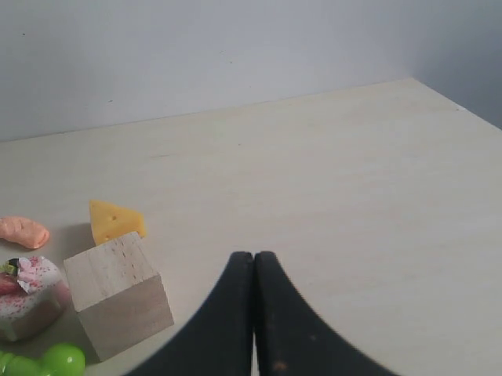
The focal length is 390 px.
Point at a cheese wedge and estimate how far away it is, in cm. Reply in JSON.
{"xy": [114, 222], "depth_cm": 39.0}
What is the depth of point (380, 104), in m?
0.647
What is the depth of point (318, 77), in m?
0.685
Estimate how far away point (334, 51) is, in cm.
66.2
